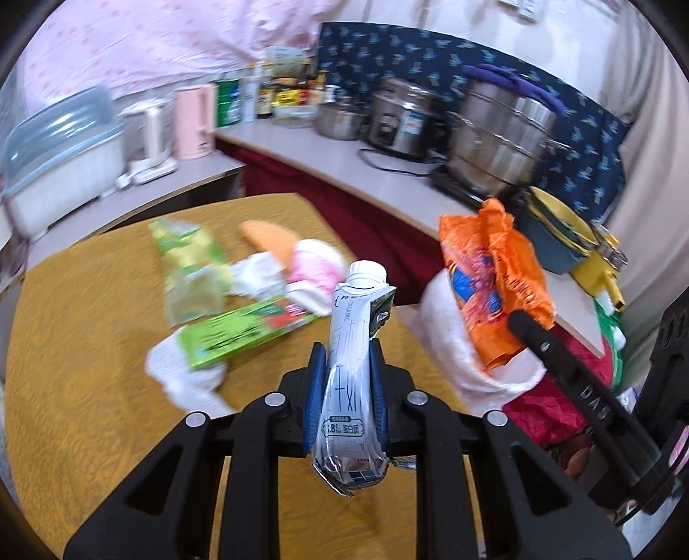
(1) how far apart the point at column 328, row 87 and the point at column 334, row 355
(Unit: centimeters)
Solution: 124.5 centimeters
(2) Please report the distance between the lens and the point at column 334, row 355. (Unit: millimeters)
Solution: 111 millimeters
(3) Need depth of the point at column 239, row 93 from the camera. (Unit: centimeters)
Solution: 74.3 centimeters
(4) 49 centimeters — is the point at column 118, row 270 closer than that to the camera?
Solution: yes
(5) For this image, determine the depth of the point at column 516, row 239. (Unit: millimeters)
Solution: 194 millimeters
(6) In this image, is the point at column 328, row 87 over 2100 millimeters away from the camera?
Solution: no
